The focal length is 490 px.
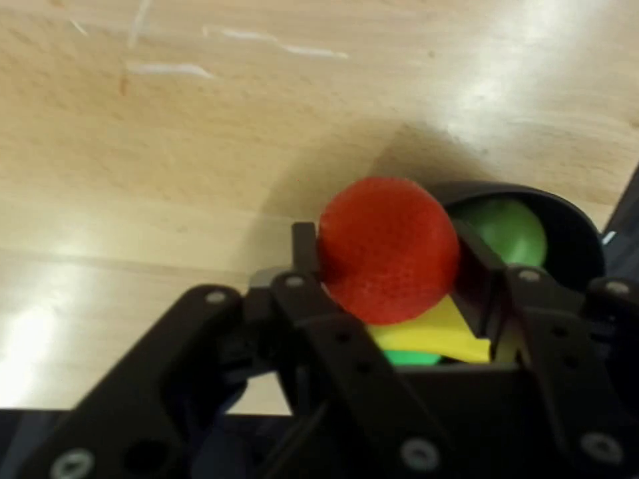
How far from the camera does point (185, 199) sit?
10.95 inches

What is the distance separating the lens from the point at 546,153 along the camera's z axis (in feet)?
1.02

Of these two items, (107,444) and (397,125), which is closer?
(107,444)

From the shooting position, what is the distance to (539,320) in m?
0.10

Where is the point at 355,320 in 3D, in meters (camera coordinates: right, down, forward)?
(0.007, 0.016, 0.098)

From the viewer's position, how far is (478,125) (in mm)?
293

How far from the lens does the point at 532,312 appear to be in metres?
0.10

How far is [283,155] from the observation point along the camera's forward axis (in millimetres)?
277

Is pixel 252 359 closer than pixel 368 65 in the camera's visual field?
Yes

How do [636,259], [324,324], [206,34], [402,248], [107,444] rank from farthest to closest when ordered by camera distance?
[636,259], [206,34], [402,248], [324,324], [107,444]

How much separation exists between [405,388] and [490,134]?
0.25 m

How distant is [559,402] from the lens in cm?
7.7

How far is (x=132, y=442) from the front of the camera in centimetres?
7.5

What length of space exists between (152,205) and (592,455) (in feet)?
0.83

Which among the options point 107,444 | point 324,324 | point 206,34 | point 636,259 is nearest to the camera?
point 107,444

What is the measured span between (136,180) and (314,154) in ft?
0.33

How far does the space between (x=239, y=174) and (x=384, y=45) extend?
4.17 inches

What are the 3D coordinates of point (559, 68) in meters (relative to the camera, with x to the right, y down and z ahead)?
(0.140, -0.100, 0.289)

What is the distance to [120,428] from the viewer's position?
77mm

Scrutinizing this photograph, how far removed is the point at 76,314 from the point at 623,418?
0.29 metres

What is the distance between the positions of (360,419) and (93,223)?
0.24 m

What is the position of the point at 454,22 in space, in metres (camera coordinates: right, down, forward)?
(0.073, -0.118, 0.266)
